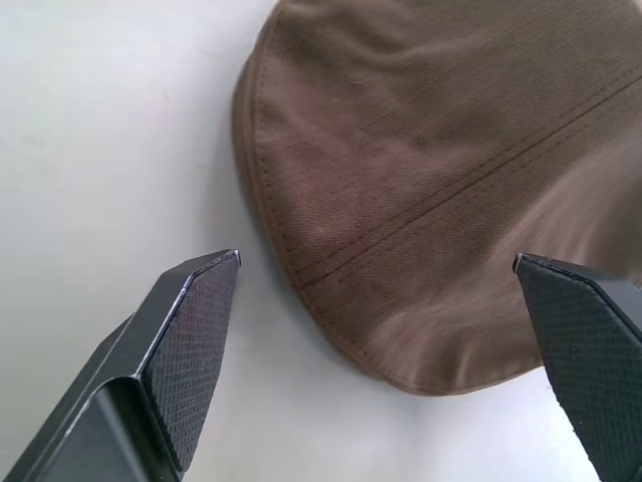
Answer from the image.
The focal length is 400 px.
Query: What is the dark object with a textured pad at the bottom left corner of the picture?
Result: A gripper finger
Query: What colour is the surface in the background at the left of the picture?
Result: White
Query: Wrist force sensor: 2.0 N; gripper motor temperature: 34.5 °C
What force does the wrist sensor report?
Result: 2.0 N
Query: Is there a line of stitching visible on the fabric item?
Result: Yes
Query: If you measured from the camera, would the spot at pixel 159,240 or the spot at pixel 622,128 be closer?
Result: The spot at pixel 159,240.
